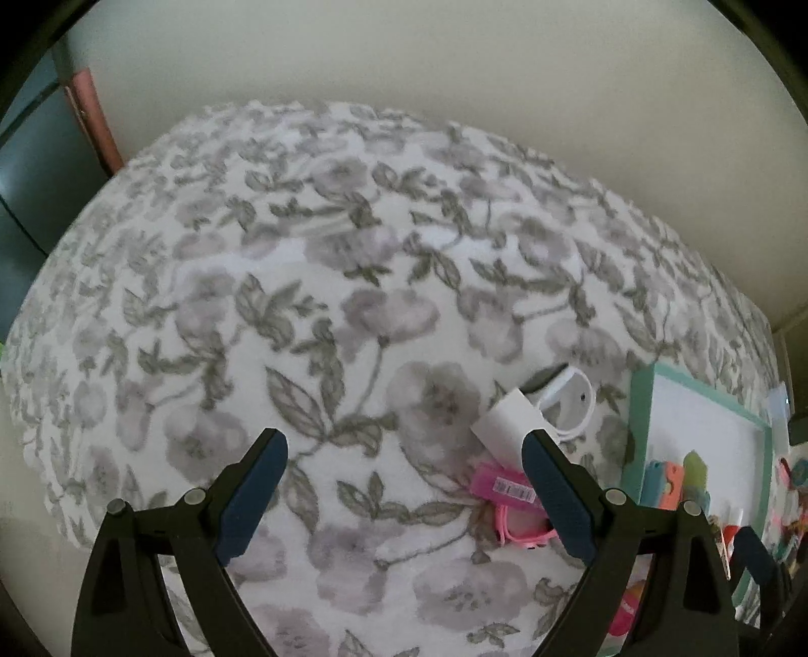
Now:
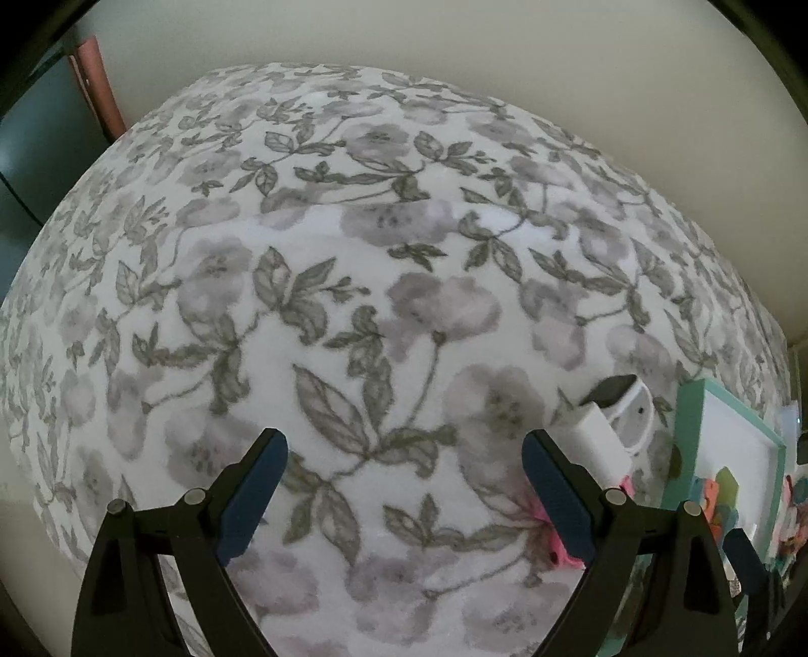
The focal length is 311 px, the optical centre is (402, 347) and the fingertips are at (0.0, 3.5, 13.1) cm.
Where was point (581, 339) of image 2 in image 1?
[518, 335]
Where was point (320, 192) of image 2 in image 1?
[290, 225]
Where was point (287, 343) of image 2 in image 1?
[262, 351]
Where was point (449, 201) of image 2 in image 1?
[396, 226]
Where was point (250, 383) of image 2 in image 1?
[233, 383]
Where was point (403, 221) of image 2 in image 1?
[355, 246]
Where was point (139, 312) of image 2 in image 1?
[143, 330]
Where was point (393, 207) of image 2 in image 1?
[347, 236]
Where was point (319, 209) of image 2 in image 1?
[288, 241]
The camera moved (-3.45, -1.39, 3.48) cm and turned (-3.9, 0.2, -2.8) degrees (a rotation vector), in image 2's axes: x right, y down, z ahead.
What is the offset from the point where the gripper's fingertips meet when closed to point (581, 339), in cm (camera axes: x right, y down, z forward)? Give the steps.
Same point in image 1: (518, 335)
Lens distortion: too large to triangulate
Depth ≈ 18.5 cm
Right of the camera ≈ 12.0 cm
Down from the camera ≈ -0.5 cm
From the fingertips = (right, down, depth) - fingertips = (12.0, -0.5, 18.5) - (0.0, 3.5, 13.1) = (12.0, -4.0, 5.4) cm
Would the fingertips close on that exact spot? no
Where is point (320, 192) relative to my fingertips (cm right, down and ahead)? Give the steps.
Same point in image 1: (290, 225)
Lens distortion: too large to triangulate
Depth ≈ 21.4 cm
Right of the camera ≈ -6.4 cm
Down from the camera ≈ -12.0 cm
From the fingertips = (right, down, depth) - fingertips = (-6.4, -12.0, 21.4) - (0.0, 3.5, 13.1) = (-6.4, -15.5, 8.3) cm
Would the fingertips close on that exact spot? no
